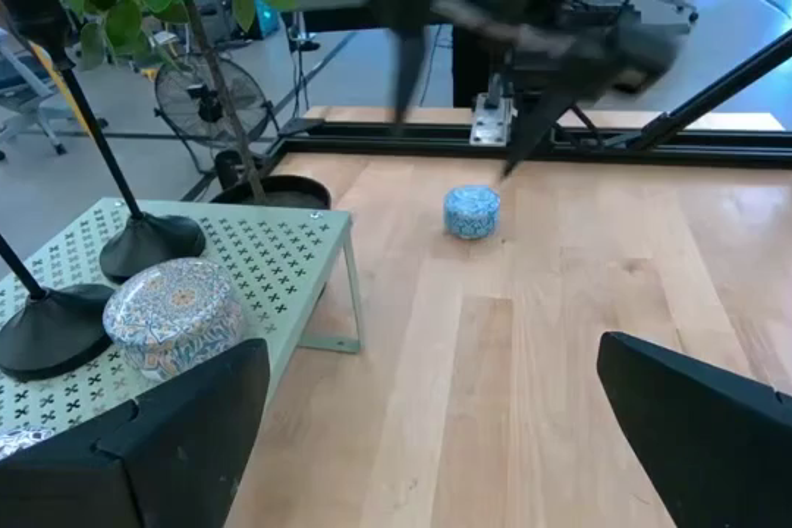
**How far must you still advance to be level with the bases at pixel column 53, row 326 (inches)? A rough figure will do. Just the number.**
5

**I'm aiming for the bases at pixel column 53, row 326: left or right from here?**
left

